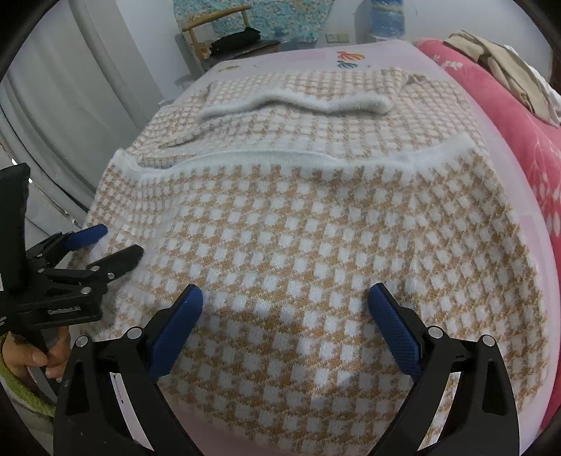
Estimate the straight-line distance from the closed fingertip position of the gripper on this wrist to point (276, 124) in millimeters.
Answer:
126

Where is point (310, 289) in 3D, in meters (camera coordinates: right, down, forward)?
(0.011, 0.028, 0.101)

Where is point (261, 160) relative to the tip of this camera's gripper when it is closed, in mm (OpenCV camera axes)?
(-18, -82, 5)

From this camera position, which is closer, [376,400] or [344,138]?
[376,400]

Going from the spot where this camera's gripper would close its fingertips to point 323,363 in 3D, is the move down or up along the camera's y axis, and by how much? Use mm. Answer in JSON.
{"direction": "down", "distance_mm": 23}

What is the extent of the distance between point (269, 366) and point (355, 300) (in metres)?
0.05

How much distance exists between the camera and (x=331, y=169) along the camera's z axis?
0.12 meters

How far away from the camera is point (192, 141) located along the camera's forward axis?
0.19m

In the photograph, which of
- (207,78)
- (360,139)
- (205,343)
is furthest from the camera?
(207,78)

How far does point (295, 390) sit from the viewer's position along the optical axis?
7.6 cm

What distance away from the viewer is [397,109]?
15.6 centimetres

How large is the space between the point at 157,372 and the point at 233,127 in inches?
7.16

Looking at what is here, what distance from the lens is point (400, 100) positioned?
16.3 cm

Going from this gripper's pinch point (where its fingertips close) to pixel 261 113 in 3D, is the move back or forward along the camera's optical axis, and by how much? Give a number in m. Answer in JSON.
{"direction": "forward", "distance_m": 0.039}

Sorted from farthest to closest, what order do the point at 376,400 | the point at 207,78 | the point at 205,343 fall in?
the point at 207,78
the point at 205,343
the point at 376,400

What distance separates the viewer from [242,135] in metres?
0.16

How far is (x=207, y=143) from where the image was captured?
17.1 cm

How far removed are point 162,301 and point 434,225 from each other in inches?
6.52

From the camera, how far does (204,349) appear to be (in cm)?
8.9

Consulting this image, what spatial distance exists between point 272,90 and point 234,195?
4.65 inches

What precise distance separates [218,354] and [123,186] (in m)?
0.21

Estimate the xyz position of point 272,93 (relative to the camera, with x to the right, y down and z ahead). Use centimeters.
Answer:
(-1.4, -12.7, 16.9)

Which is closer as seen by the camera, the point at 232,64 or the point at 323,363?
the point at 323,363

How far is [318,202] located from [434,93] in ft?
0.64

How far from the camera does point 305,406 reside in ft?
0.23

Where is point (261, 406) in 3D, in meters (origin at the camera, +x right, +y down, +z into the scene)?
(-0.012, 0.079, 0.073)

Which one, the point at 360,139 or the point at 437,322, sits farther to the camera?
the point at 360,139
